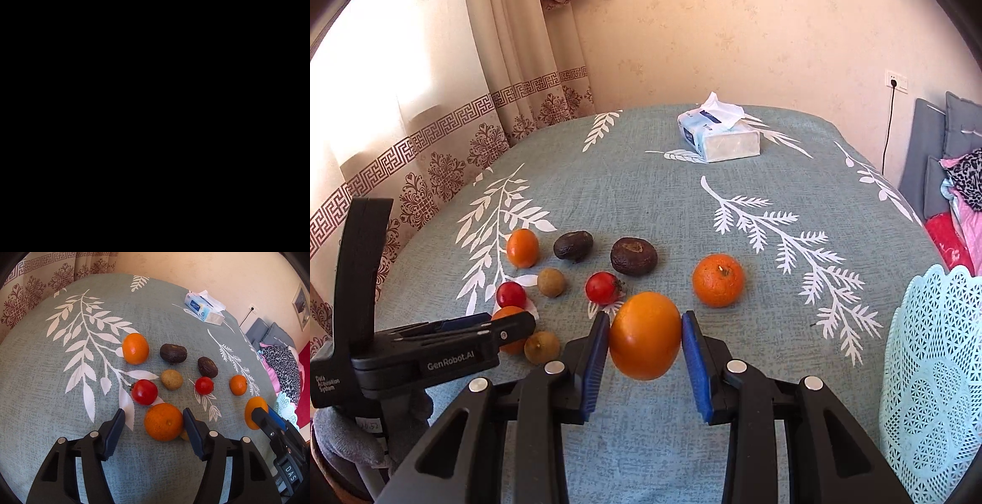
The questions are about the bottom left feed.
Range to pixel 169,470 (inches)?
About 4.0 inches.
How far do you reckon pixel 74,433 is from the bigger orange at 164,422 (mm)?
92 millimetres
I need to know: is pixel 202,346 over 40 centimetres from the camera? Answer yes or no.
No.
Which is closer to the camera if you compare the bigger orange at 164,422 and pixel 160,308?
That would be the bigger orange at 164,422.
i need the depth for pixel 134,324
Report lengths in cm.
That's 20.5 centimetres.
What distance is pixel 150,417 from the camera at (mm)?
The camera is 108 millimetres from pixel 150,417.
